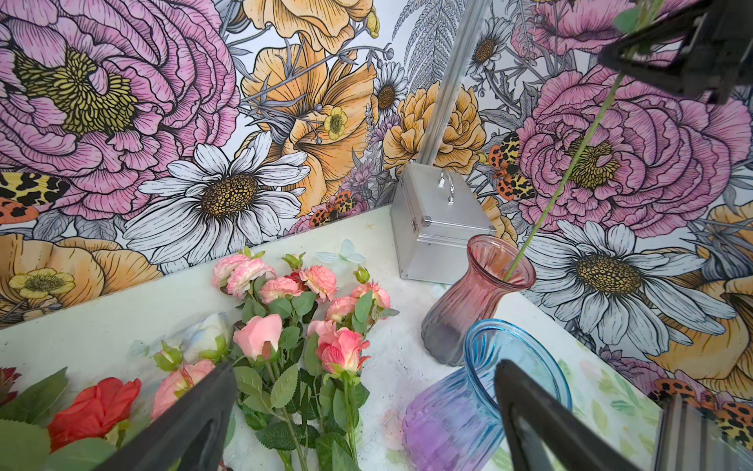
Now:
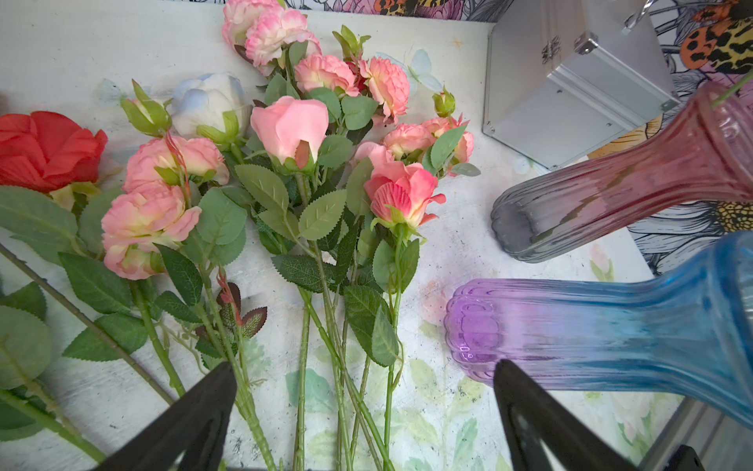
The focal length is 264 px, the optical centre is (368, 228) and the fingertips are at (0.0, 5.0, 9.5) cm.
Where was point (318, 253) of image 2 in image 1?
[287, 416]
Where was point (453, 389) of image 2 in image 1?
out of view
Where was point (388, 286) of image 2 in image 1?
[347, 426]
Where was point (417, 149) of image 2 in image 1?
[348, 313]
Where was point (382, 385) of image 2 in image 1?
out of view
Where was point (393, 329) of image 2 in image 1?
[354, 461]
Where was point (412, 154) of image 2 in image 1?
[347, 316]
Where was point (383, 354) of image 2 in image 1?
out of view
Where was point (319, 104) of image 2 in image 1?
[274, 315]
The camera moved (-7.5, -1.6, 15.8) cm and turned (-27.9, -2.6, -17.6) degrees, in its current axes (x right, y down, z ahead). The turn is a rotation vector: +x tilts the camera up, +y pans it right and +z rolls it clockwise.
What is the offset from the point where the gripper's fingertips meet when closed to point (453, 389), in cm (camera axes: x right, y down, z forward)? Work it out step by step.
In image 1: out of view, so can't triangulate
Depth by eye ≈ 28.8 cm
Right of the camera ≈ 9.3 cm
Down from the camera ≈ 16.5 cm
From the fingertips = (right, down, depth) - fingertips = (9.3, 16.5, 28.8) - (0.0, 5.0, 9.5) = (9.3, 11.5, 19.3) cm
Between the fingers? no
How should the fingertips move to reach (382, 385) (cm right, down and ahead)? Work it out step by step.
In image 1: out of view, so can't triangulate
Depth by eye ≈ 26.5 cm
Right of the camera ≈ 1.4 cm
Down from the camera ≈ 14.8 cm
From the fingertips = (right, down, depth) - fingertips = (1.4, 14.8, 26.5) - (0.0, 5.0, 9.5) = (1.4, 9.8, 17.0) cm
Between the fingers? no
